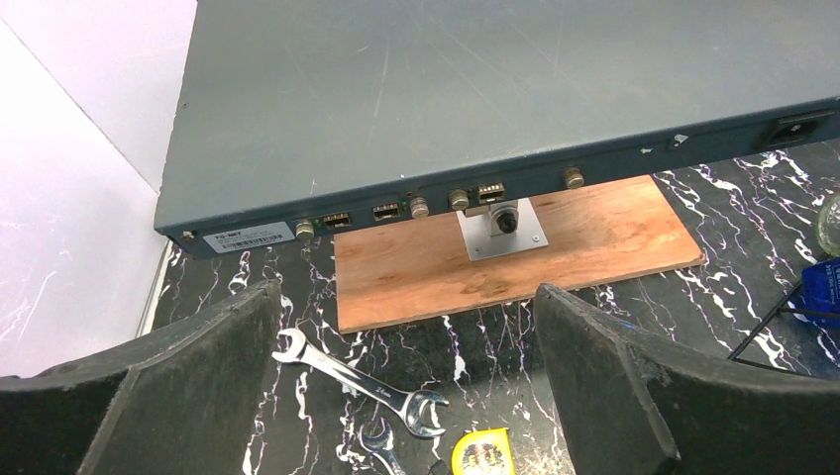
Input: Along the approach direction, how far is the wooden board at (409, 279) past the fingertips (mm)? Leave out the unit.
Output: 222
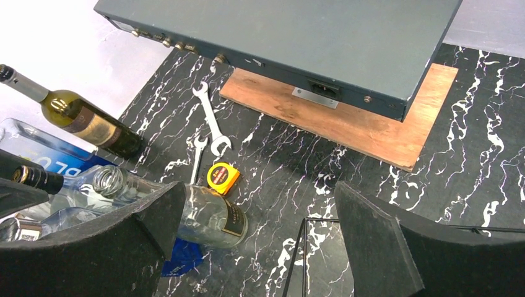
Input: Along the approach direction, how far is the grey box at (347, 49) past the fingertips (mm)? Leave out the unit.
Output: 127
